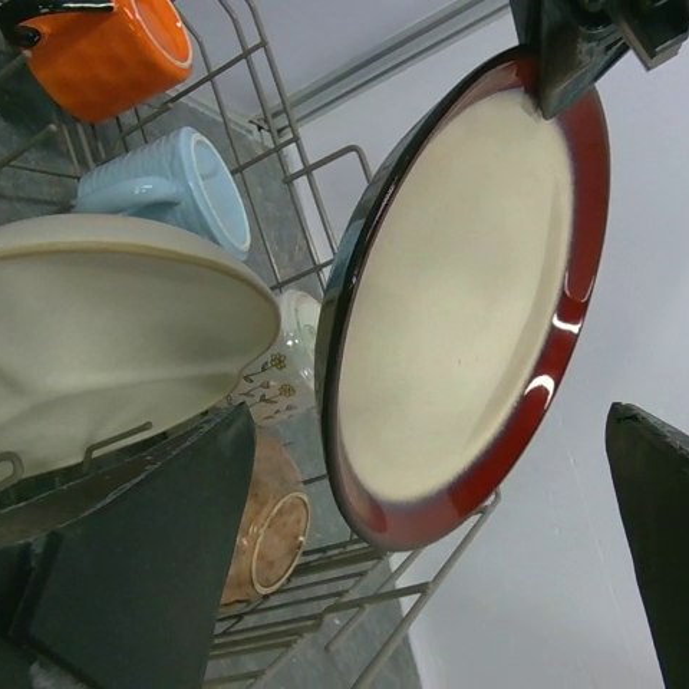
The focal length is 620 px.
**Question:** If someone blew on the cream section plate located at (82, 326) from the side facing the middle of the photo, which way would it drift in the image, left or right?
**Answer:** Left

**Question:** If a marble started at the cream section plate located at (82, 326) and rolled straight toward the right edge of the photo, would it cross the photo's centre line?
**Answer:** Yes

